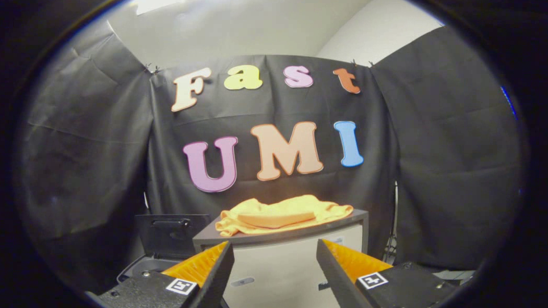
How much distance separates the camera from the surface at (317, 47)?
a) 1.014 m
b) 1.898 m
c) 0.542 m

b)

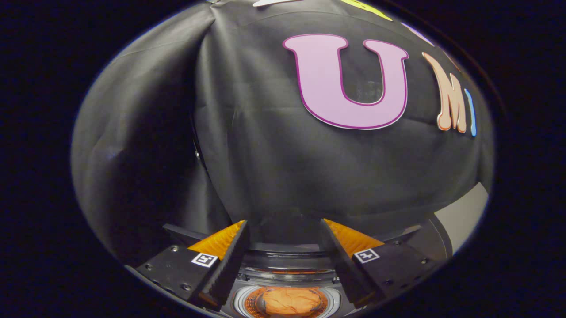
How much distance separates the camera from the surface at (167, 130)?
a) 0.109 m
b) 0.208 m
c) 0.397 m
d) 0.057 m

b)

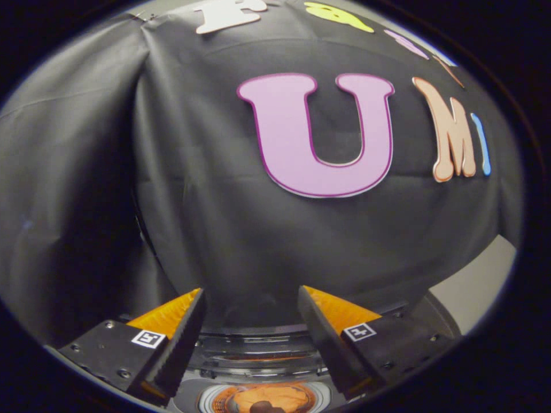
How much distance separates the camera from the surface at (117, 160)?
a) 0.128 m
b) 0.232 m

b)

